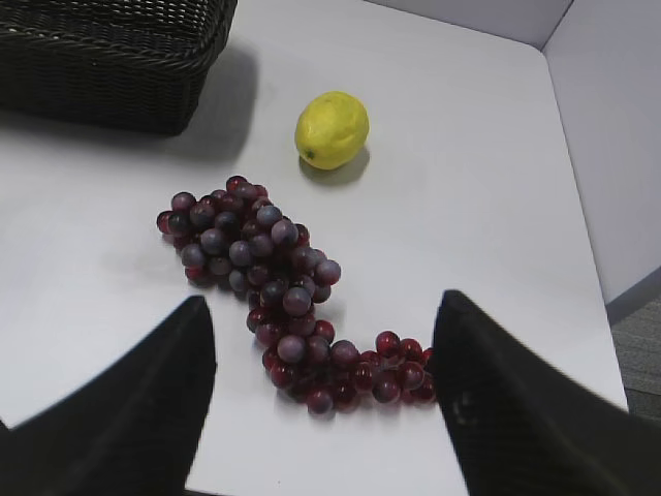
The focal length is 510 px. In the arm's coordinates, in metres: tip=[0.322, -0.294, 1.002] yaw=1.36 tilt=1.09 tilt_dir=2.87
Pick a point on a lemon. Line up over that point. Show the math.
Lemon: at (331, 128)
Going straight down, the gripper lands: below the picture
Offset right in the picture ≈ 0.028 m
Offset up in the picture ≈ 0.258 m
Picture right, in the arm's axes = (cos(yaw), sin(yaw)) = (cos(1.36), sin(1.36)) = (0.209, 0.978)
Picture up, in the arm's axes = (-sin(yaw), cos(yaw)) = (-0.978, 0.209)
Move = offset right × picture right + offset up × picture up = 0.028 × (0.209, 0.978) + 0.258 × (-0.978, 0.209) = (-0.246, 0.081) m
New position = tip + move = (0.322, -0.294) + (-0.246, 0.081) = (0.076, -0.213) m
Length of the move = √((-0.246)² + 0.081²) = 0.259 m
Lined up before the move (within 0.02 m)? 0.259 ≥ 0.02, so no
